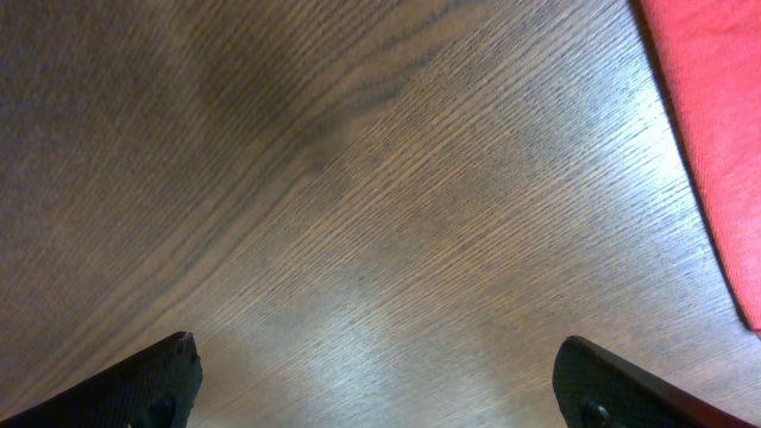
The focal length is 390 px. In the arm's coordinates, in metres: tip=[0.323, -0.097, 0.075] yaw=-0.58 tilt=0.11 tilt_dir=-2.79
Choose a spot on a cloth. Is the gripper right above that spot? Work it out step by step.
Cloth: at (706, 30)
Where the gripper would land: (391, 196)
Gap right in the picture: about 0.102 m
Gap up in the picture: about 0.068 m
Picture right, in the arm's axes = (cos(yaw), sin(yaw)) = (cos(-0.58), sin(-0.58)) = (0.836, -0.548)
Picture up, in the arm's axes = (-sin(yaw), cos(yaw)) = (0.548, 0.836)
Move = gap right * picture right + gap up * picture up = 0.102 * (0.836, -0.548) + 0.068 * (0.548, 0.836) = (0.123, 0.001) m
New position = tip + move = (0.323, -0.097) + (0.123, 0.001) = (0.446, -0.096) m
Distance to move = sqrt(0.123^2 + 0.001^2) = 0.123 m
Lined up (within 0.02 m)? 0.123 >= 0.02, so no
